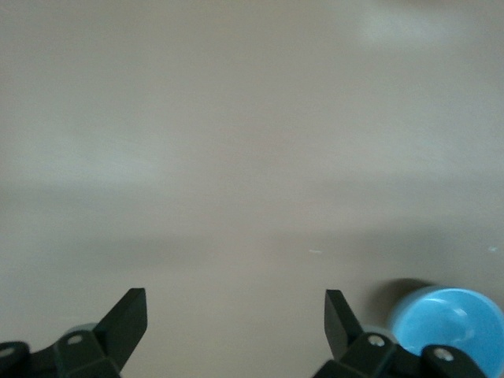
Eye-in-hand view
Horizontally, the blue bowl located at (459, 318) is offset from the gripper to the right.
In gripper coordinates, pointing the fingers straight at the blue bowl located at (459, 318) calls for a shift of 10 inches to the right and 4 inches down.
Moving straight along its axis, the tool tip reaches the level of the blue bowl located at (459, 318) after 8 inches.
